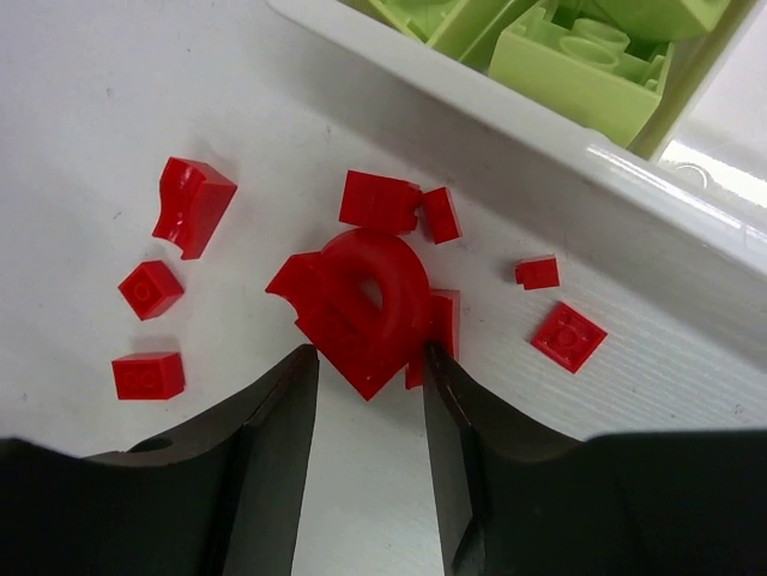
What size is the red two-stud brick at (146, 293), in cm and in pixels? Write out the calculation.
Actual size ≈ 1.9 cm
Opposite edges: (131, 307), (170, 271)
Size in pixels = sqrt((170 - 131)^2 + (307 - 271)^2) = 53 px
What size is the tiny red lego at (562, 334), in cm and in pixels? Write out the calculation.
Actual size ≈ 1.7 cm
Opposite edges: (544, 321), (591, 354)
Size in pixels = sqrt((591 - 544)^2 + (354 - 321)^2) = 57 px
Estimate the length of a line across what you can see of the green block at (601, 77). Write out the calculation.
Actual size ≈ 3.0 cm
Opposite edges: (500, 38), (659, 100)
Size in pixels = sqrt((659 - 500)^2 + (100 - 38)^2) = 171 px
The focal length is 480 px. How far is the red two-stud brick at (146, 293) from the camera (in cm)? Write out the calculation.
Distance = focal length * actual size / size in pixels = 480 * 1.9 / 53 = 17.2 cm
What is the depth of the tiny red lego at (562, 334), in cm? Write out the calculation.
Distance = focal length * actual size / size in pixels = 480 * 1.7 / 57 = 14.3 cm
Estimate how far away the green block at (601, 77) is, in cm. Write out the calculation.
Distance = focal length * actual size / size in pixels = 480 * 3.0 / 171 = 8.4 cm
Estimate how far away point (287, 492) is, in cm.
10.1
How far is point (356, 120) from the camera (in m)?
0.152
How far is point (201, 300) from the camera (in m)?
0.178
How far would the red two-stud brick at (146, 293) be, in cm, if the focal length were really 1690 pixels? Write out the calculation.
Distance = focal length * actual size / size in pixels = 1690 * 1.9 / 53 = 60.6 cm
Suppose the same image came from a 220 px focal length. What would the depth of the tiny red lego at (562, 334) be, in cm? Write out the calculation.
Distance = focal length * actual size / size in pixels = 220 * 1.7 / 57 = 6.6 cm
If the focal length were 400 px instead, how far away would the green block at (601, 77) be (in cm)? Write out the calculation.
Distance = focal length * actual size / size in pixels = 400 * 3.0 / 171 = 7.0 cm
